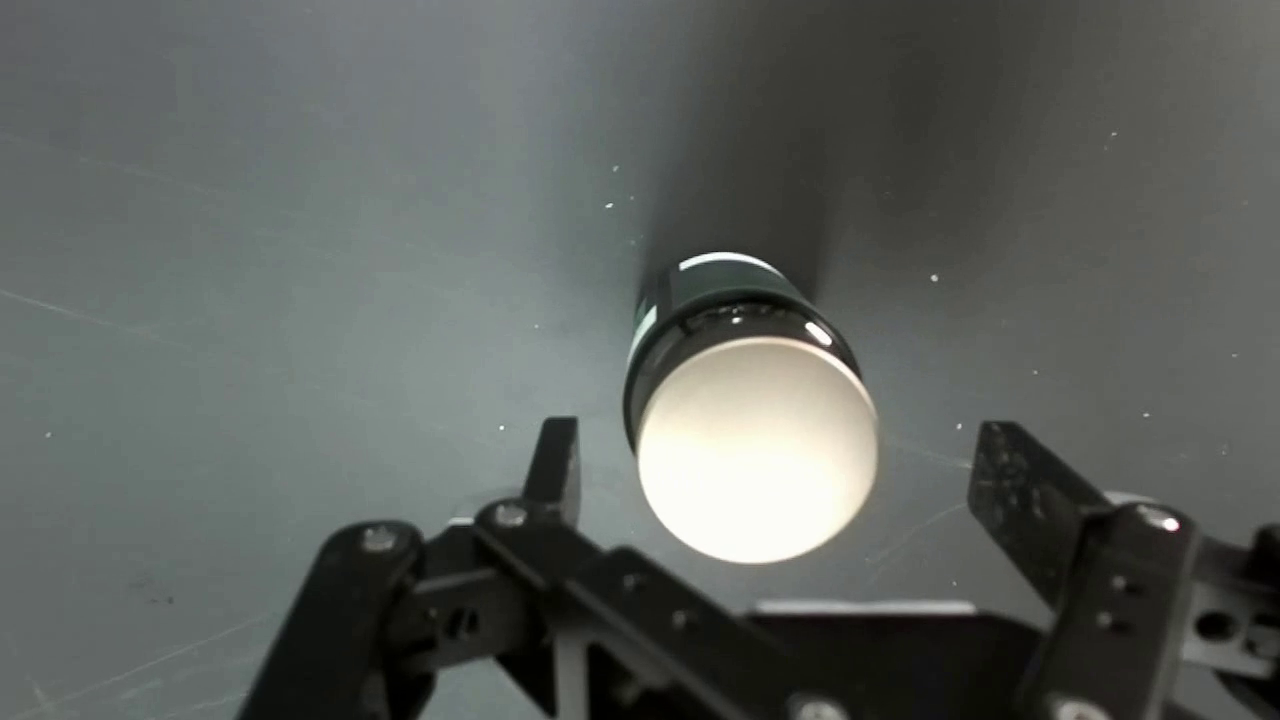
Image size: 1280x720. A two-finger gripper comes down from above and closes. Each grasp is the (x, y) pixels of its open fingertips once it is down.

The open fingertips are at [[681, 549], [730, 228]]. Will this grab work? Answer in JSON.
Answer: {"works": true}

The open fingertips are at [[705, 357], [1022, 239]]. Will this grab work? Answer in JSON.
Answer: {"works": false, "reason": "finger_hits_object"}

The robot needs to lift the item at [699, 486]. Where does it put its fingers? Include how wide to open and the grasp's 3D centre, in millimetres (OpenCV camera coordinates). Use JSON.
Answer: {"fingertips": [[588, 445], [890, 353]], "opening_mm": 82, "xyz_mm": [24, 10, 192]}

